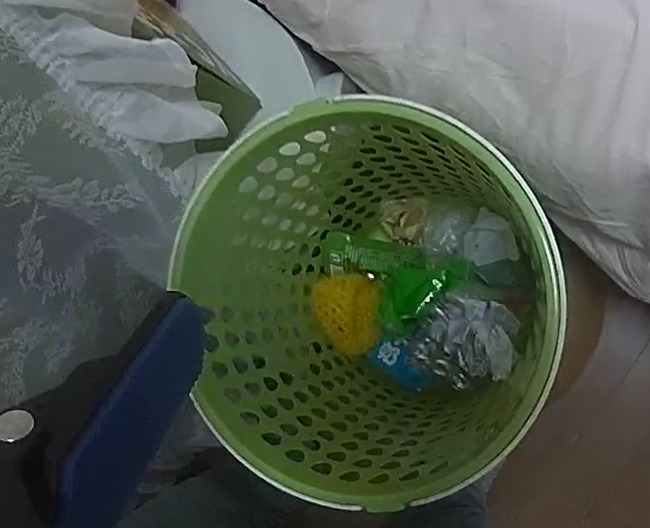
Seen from the camera, point (x=150, y=222) lies further off than point (x=408, y=11) by about 0.07 meters.
Relative to the camera, point (x=373, y=390) sits at a depth of 0.59 meters.
Of the two, point (x=631, y=124) and point (x=596, y=526), the farther is point (x=596, y=526).
